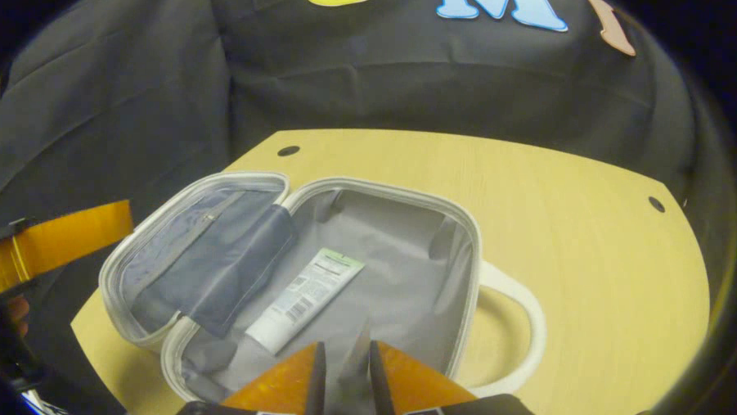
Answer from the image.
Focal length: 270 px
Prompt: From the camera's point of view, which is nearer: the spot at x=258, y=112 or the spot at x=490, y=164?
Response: The spot at x=490, y=164.

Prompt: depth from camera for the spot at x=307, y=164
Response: 523 millimeters.

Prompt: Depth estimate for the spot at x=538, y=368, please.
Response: 161 millimeters.

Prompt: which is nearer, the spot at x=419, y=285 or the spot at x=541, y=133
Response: The spot at x=419, y=285.

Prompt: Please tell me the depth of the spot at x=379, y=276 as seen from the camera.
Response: 275 millimeters.

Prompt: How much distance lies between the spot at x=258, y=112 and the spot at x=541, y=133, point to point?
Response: 980 millimeters.

